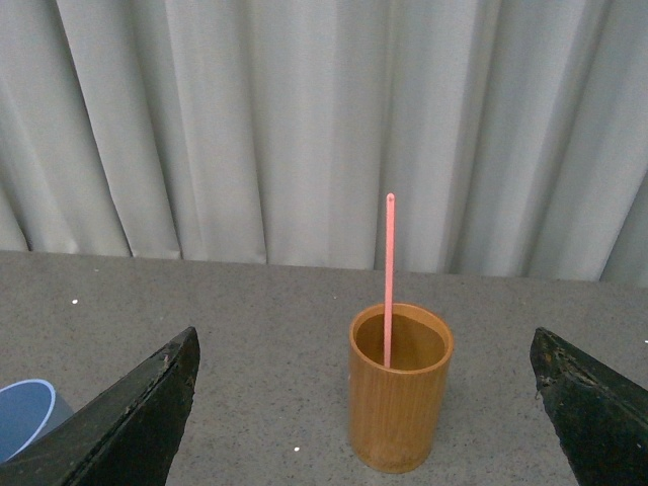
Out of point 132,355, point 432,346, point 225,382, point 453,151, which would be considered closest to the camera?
point 432,346

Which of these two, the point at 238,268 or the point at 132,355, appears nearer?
the point at 132,355

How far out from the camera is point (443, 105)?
20.25 inches

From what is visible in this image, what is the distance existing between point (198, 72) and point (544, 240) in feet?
1.87

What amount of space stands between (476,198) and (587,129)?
17.0 cm

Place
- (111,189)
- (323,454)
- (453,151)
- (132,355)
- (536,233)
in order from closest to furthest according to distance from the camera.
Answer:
(323,454), (132,355), (453,151), (111,189), (536,233)

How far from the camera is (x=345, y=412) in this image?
1.347 feet

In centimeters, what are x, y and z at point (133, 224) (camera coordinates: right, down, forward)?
(-29.7, -3.7, 62.2)

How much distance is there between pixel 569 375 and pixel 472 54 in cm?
48.6

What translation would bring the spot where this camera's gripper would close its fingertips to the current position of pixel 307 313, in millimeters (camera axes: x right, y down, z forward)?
(-31, 66, 443)

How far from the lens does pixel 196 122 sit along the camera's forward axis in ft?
1.72

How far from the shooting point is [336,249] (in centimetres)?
62.0

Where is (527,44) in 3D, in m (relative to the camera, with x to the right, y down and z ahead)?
(0.251, -0.252, 0.494)

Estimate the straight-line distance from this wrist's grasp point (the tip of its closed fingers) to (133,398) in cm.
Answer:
5.1

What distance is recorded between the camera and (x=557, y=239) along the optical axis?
637 millimetres

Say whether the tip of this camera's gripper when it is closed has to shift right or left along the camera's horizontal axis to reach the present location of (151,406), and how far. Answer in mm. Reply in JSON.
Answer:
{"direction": "left", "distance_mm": 41}

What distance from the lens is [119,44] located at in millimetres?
495

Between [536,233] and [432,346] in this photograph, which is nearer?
[432,346]

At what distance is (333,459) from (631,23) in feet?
1.95

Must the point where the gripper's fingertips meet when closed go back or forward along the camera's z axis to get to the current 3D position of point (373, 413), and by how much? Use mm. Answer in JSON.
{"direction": "forward", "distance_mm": 223}

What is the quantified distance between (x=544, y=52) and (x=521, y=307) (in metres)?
0.33

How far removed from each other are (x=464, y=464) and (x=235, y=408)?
0.745ft

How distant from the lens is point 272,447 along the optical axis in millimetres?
379

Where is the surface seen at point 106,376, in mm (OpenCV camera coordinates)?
(-248, 146, 455)

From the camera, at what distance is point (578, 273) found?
63.5cm

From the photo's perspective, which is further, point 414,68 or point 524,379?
point 414,68

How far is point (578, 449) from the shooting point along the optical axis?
0.08 meters
